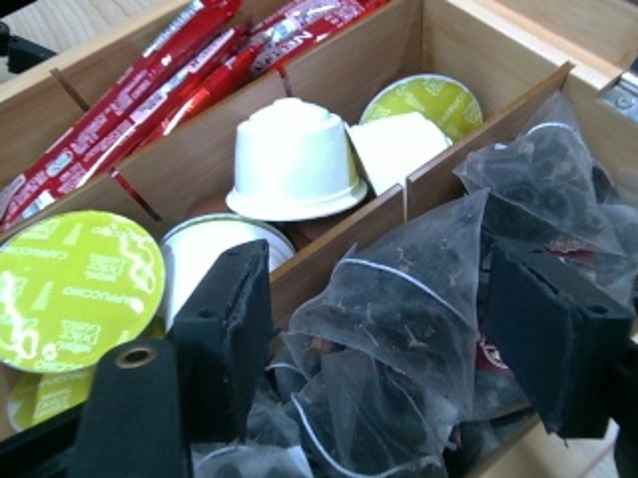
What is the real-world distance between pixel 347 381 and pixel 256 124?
88mm

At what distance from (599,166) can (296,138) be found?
0.095 meters

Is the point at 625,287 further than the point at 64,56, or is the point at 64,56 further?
the point at 64,56

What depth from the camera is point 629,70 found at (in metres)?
0.130

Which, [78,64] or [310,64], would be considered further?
[78,64]

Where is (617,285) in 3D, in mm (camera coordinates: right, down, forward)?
(86, 13, 119)

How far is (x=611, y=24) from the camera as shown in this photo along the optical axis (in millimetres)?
130

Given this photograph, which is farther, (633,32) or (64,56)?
(64,56)

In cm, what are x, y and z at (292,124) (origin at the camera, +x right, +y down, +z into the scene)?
(-0.9, -3.8, 14.4)

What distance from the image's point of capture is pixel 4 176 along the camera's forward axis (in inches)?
7.80

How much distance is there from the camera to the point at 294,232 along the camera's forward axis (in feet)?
0.533

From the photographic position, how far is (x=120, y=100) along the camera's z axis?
0.185 m

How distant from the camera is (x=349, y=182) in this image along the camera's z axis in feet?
0.499

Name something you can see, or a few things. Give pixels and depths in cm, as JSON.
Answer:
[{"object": "red sticks", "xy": [150, 90], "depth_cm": 18.2}, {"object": "green-lidded capsule", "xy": [64, 289], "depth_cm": 13.4}, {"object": "white capsule", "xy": [294, 158], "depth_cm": 14.3}, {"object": "tea bag", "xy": [399, 289], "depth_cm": 11.3}]

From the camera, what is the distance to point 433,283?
11.0 centimetres

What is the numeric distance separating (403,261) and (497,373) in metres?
0.041

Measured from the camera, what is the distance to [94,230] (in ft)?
0.474

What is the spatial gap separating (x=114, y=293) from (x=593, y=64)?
16.7 cm
